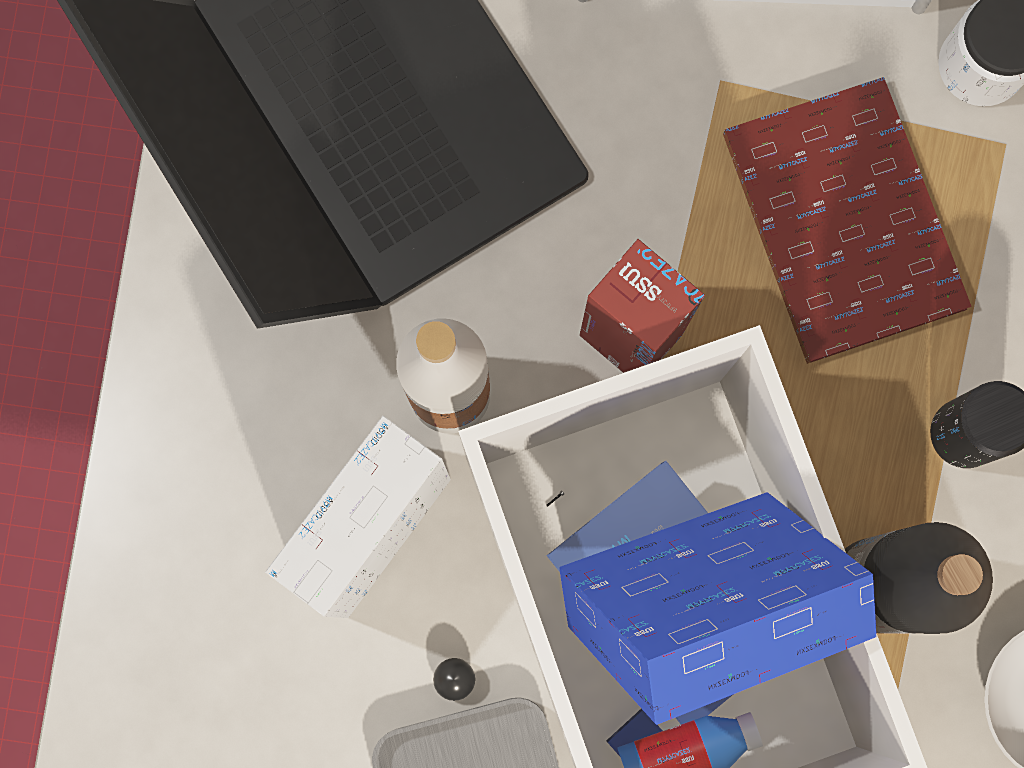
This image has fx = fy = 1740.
Euclidean the box near (639, 309)–the spot at (985, 411) = 1 ft
the ball near (454, 679) camera depth = 5 ft
real distance the bottle near (926, 578) to the spot at (73, 43) = 6 ft
camera depth of the bottle near (926, 578) = 4 ft
the box near (639, 309) compared to the spot at (257, 14), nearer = the box near (639, 309)
the spot at (288, 723) depth = 5 ft
the spot at (238, 658) depth (from camera) = 5 ft
